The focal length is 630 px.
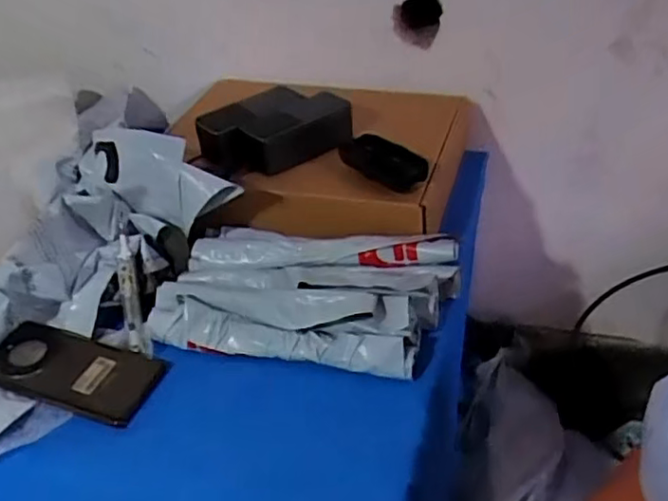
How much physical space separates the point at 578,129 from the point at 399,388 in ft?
1.536

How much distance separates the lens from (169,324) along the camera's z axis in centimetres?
62.5

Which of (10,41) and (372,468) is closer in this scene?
(372,468)

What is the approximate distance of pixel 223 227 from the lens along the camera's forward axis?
0.715 meters

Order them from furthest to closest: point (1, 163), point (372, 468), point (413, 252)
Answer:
point (1, 163) → point (413, 252) → point (372, 468)

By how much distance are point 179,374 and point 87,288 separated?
14.8cm

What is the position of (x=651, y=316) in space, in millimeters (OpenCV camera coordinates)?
(491, 102, 956)

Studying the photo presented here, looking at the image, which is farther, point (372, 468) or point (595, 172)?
point (595, 172)

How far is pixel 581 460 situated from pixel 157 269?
0.711 metres

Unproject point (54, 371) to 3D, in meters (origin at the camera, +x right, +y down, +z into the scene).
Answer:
(-0.260, 0.113, 0.605)

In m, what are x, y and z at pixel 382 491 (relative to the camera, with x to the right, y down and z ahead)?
(0.039, 0.190, 0.499)

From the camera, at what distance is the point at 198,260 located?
0.678 meters

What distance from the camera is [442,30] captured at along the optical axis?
0.806 metres

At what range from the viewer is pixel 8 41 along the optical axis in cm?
99.8

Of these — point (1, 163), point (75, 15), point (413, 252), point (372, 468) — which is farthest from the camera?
point (75, 15)

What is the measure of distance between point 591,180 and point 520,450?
422 mm

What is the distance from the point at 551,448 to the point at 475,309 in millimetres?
243

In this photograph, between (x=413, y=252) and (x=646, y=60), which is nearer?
(x=413, y=252)

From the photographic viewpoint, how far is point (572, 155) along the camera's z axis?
0.809 meters

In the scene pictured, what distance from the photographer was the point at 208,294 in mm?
636

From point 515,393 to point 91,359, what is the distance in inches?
25.02

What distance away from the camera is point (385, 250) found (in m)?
0.634

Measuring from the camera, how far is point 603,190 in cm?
83.3
